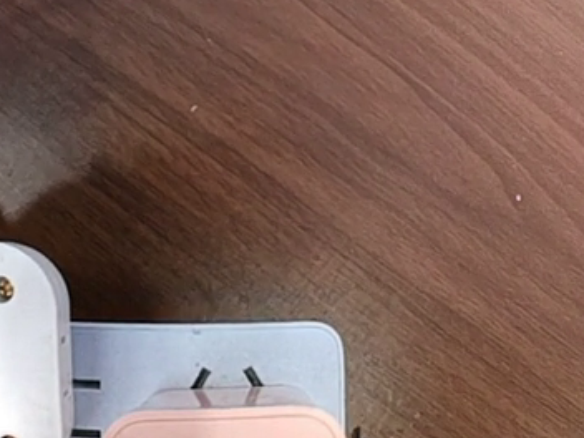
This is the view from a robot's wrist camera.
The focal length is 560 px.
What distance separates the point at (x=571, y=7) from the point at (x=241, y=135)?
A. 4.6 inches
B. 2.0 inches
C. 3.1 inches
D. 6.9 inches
D. 6.9 inches
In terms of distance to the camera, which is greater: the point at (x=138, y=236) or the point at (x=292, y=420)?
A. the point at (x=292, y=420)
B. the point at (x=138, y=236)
B. the point at (x=138, y=236)
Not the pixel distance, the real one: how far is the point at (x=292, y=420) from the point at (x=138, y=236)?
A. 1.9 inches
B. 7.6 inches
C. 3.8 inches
C. 3.8 inches
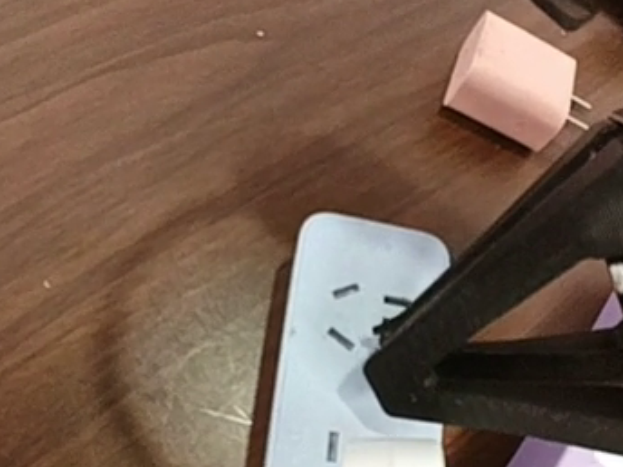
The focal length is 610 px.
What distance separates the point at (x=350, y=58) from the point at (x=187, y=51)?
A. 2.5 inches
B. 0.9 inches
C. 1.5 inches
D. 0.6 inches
A. 2.5 inches
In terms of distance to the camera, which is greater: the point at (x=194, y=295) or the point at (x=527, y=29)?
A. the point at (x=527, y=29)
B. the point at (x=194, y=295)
A. the point at (x=527, y=29)
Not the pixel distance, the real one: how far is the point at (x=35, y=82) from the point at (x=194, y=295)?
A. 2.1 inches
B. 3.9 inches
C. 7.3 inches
B. 3.9 inches
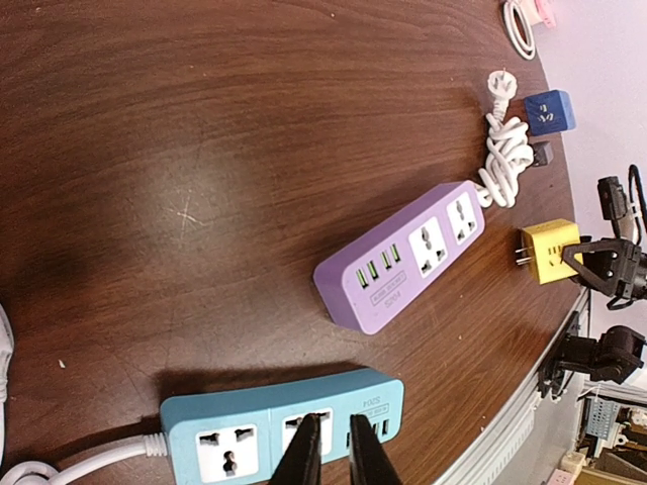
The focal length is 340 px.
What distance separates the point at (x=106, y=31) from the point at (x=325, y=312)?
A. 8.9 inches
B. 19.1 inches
A. 8.9 inches
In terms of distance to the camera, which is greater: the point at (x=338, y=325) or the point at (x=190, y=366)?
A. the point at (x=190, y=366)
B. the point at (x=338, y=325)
B. the point at (x=338, y=325)
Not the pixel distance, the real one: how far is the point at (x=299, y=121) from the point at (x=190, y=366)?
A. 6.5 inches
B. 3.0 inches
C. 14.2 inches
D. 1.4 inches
A. 6.5 inches
